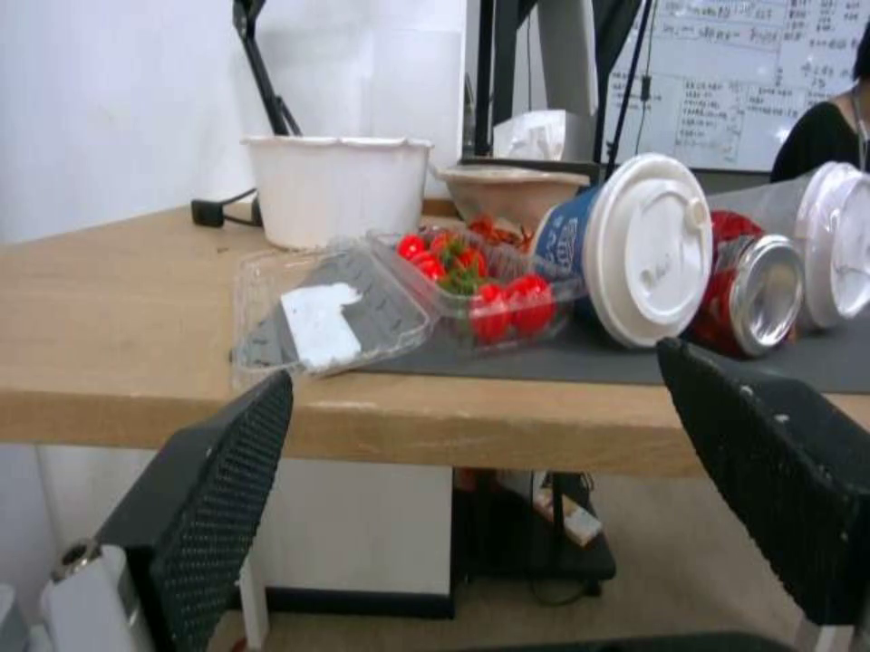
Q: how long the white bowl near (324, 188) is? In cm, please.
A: Around 17.8 cm long.
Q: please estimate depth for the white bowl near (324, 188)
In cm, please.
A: 44.5 cm or so.
